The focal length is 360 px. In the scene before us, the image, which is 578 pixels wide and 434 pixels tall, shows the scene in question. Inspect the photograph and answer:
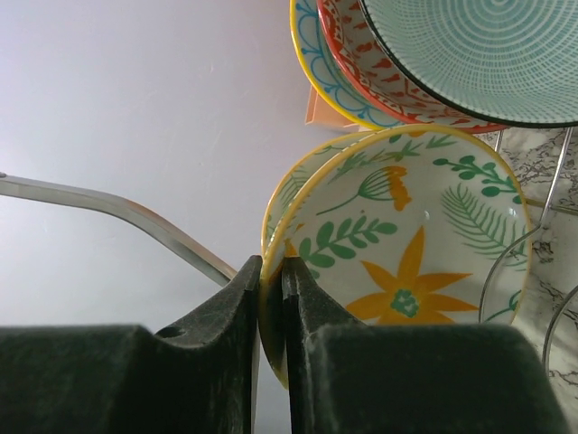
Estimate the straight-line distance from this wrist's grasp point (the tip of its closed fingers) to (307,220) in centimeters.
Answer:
2.4

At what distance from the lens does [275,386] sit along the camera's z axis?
0.720 metres

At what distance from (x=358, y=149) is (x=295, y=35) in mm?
86

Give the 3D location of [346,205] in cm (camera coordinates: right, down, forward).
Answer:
(2.5, -0.6, 16.1)

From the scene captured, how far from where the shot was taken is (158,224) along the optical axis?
239mm

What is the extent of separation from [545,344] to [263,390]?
636 mm

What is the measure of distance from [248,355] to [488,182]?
0.127m

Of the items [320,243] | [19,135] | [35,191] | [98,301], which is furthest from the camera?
[98,301]

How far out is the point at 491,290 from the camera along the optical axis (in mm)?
172

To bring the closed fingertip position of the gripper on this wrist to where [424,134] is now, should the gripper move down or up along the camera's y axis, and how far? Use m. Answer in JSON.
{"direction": "up", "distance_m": 0.051}

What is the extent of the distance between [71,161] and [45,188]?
1.411 ft

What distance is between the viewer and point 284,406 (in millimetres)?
731

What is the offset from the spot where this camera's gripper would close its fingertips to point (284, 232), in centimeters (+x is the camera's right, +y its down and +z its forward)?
(0.4, -1.3, -2.4)

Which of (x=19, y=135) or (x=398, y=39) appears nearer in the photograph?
(x=398, y=39)

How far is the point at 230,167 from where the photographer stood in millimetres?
619

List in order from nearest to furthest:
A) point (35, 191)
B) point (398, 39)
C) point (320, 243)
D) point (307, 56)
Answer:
point (398, 39) < point (320, 243) < point (307, 56) < point (35, 191)

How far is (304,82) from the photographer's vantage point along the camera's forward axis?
60.0 cm

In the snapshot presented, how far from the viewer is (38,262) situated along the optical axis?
62.4 cm

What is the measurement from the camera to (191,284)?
0.656 metres

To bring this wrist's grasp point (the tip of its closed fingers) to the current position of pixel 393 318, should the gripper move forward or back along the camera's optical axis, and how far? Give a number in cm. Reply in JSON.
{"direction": "forward", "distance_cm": 2.8}

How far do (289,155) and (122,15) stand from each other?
344 mm

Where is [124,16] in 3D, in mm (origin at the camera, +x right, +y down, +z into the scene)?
(-264, -320, 557)

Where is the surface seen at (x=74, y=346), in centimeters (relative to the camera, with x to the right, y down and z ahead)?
(-2.1, 1.2, 3.3)

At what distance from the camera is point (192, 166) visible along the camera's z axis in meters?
0.613

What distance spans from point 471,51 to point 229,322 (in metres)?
0.137

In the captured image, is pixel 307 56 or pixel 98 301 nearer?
pixel 307 56

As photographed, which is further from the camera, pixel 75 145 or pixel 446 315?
pixel 75 145
